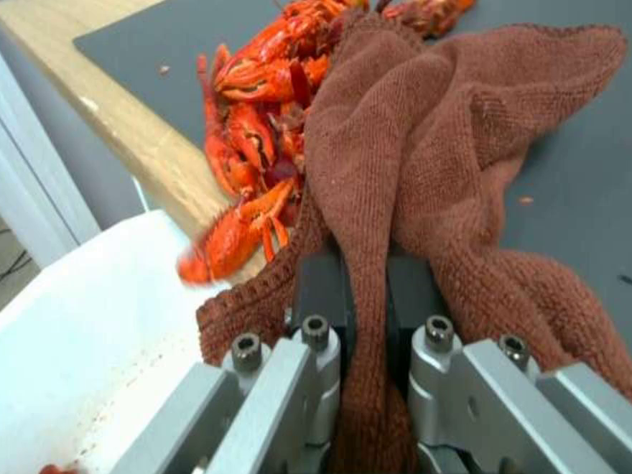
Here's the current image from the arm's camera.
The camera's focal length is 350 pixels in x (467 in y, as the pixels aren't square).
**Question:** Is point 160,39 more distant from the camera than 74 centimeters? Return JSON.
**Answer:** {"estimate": false}

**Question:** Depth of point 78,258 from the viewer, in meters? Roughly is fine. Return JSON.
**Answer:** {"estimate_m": 0.27}

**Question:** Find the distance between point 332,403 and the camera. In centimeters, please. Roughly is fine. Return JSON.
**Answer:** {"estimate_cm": 9}

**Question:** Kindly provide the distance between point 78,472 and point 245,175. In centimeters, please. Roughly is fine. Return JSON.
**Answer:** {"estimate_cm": 25}

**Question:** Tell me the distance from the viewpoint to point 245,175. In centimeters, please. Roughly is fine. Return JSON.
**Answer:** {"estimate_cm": 17}

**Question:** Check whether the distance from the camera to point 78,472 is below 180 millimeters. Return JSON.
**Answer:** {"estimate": false}

